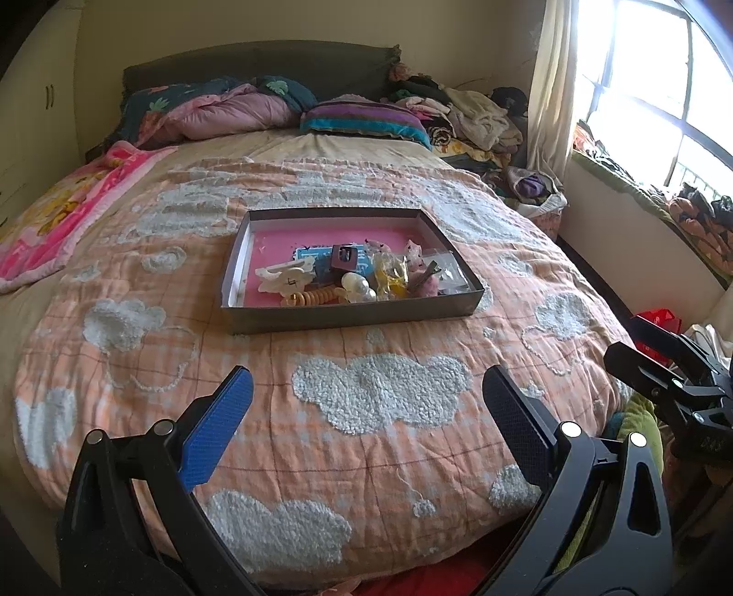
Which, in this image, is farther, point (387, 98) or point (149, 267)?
point (387, 98)

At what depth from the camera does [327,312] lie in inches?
11.10

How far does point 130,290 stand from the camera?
29.3 centimetres

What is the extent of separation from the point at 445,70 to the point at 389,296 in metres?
2.375

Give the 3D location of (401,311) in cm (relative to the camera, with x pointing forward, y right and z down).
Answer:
(30.7, 3.9, 2.1)

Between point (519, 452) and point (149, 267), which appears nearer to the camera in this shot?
point (519, 452)

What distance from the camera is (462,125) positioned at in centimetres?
150.6

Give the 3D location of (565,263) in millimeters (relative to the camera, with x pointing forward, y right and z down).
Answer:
(481, 416, -60)

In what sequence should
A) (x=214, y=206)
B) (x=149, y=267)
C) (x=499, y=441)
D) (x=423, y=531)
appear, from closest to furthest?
1. (x=423, y=531)
2. (x=499, y=441)
3. (x=149, y=267)
4. (x=214, y=206)

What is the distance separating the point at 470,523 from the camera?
183mm

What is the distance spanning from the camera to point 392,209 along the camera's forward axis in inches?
18.59

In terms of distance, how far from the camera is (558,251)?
53.0 centimetres

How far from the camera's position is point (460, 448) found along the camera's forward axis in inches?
8.62

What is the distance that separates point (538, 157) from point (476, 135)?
0.473 m

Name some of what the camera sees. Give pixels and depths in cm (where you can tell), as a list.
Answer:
- shallow grey box (348, 314): 29.0 cm
- pink blanket (69, 206)

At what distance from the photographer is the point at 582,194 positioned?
1329 mm

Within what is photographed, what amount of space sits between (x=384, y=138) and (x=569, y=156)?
50.18 inches

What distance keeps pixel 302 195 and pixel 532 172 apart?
157.2cm
